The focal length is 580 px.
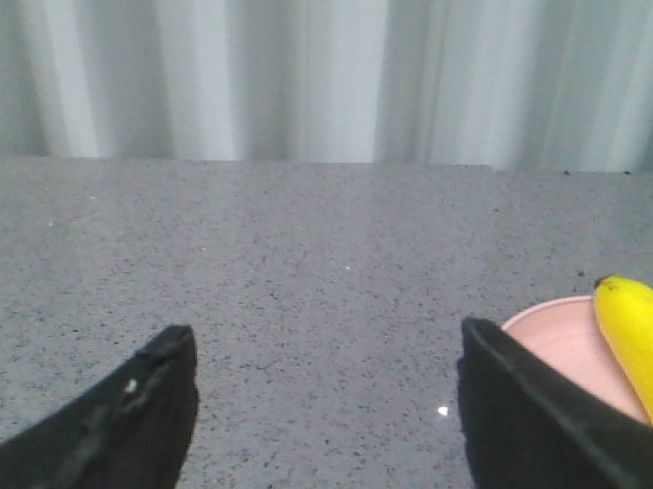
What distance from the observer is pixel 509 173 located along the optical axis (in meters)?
0.642

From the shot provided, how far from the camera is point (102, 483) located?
67 millimetres

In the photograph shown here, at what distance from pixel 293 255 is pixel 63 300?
17.3 centimetres

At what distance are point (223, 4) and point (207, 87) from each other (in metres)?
0.089

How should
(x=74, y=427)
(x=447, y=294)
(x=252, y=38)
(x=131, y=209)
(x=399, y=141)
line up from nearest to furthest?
(x=74, y=427) < (x=447, y=294) < (x=131, y=209) < (x=252, y=38) < (x=399, y=141)

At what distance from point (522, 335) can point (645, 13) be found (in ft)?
1.233

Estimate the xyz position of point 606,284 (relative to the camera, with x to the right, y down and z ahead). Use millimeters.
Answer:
(174, 25, 368)

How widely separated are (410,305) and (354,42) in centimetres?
29.1

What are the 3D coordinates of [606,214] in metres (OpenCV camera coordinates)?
(0.267, -0.029, 0.562)

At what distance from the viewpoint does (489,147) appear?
633 mm

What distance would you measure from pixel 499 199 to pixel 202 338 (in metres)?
0.338

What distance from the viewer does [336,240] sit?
1.657 feet

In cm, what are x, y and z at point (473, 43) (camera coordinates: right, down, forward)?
(14.6, -20.1, 58.0)

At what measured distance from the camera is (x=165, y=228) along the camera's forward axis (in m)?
0.512

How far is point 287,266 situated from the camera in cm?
46.6

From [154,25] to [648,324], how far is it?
51.0 cm

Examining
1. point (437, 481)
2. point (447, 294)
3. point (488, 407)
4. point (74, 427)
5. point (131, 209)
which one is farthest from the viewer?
point (131, 209)

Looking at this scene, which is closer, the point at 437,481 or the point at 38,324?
the point at 437,481

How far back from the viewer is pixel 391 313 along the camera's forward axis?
417 mm

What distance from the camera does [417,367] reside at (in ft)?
1.215

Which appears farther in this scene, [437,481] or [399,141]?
[399,141]

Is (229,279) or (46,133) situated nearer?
(229,279)

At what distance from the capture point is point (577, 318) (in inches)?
14.99
